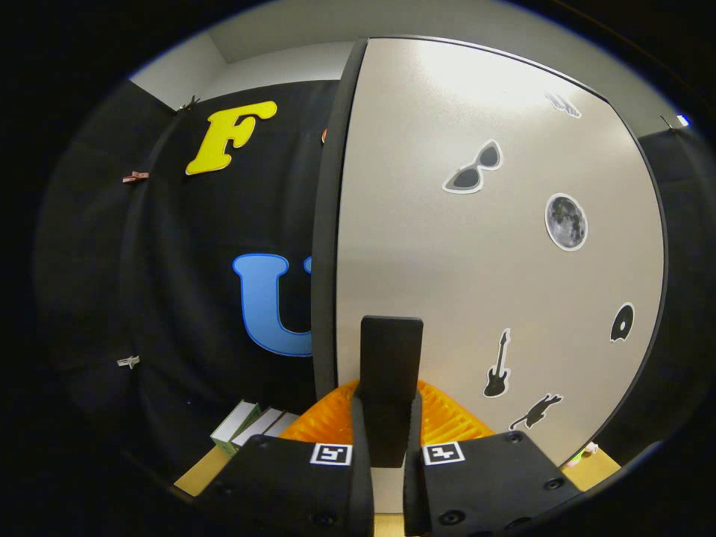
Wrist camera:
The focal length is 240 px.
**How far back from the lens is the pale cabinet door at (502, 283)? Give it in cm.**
Around 13.4 centimeters.

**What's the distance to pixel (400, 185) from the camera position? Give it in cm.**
Around 14.3 centimeters.

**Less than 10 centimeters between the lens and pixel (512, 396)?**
No.

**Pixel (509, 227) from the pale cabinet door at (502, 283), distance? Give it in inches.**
Around 1.7 inches.

